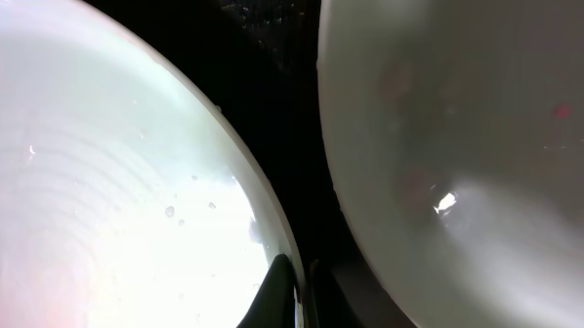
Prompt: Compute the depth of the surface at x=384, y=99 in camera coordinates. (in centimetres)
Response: 8.4 centimetres

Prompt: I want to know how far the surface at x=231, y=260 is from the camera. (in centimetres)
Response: 10.4 centimetres

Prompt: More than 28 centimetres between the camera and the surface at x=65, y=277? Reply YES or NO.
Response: NO

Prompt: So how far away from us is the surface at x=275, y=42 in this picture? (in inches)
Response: 3.3 inches

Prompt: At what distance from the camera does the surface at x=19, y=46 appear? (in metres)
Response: 0.093 metres

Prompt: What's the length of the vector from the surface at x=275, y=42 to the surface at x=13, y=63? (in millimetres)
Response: 81 millimetres

